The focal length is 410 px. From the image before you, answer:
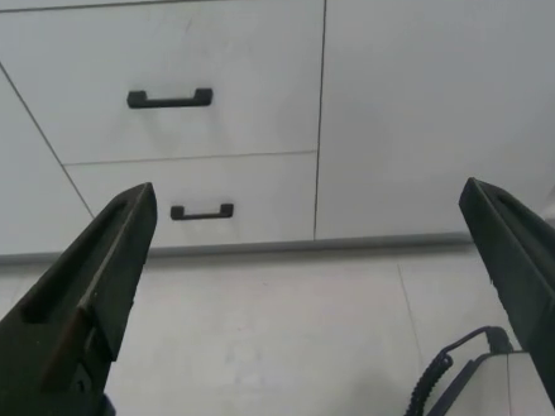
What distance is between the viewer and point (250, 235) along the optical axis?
0.742m

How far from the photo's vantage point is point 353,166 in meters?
0.620

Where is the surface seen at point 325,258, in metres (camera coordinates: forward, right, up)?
(0.853, 0.100, -0.104)

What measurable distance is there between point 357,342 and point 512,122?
1.453ft

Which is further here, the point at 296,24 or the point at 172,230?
the point at 172,230

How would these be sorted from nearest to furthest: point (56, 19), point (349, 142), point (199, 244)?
point (56, 19) → point (349, 142) → point (199, 244)

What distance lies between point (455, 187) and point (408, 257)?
0.231 meters

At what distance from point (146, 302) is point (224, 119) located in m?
0.429

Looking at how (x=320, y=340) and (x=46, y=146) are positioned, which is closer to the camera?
(x=46, y=146)

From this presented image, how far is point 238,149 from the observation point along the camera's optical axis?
0.592 metres

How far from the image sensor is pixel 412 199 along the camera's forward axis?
68.0 centimetres

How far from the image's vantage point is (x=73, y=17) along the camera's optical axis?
17.61 inches

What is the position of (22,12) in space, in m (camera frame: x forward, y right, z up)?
(0.442, -0.272, 0.209)

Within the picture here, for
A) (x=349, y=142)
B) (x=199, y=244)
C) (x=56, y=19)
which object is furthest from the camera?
(x=199, y=244)

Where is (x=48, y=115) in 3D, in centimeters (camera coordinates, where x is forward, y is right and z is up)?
(53.9, -29.8, 12.0)

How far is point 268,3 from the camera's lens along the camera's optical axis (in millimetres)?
441

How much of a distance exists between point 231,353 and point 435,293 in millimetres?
405

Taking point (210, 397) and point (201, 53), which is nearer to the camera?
point (201, 53)

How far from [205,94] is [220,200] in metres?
0.202

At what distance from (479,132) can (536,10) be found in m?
0.168

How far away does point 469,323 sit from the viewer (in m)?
0.760

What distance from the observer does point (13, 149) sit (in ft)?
1.902

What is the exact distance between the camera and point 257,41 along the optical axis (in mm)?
472
